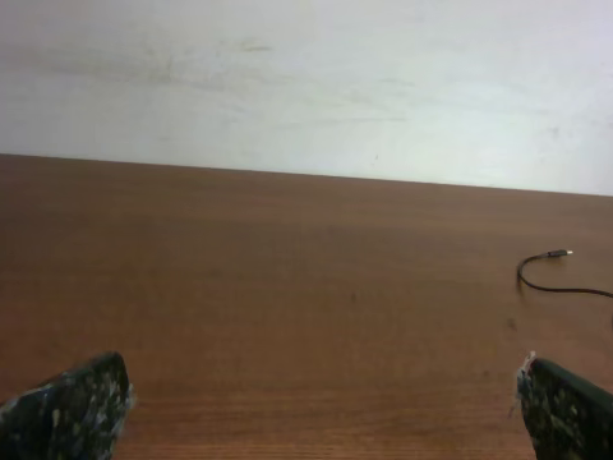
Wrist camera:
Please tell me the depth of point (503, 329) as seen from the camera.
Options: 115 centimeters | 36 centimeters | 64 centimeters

36 centimeters

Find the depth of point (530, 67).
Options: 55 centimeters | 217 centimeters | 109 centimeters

55 centimeters

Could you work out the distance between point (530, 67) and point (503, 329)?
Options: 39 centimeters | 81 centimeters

39 centimeters

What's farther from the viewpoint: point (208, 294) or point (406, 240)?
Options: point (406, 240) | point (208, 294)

point (406, 240)

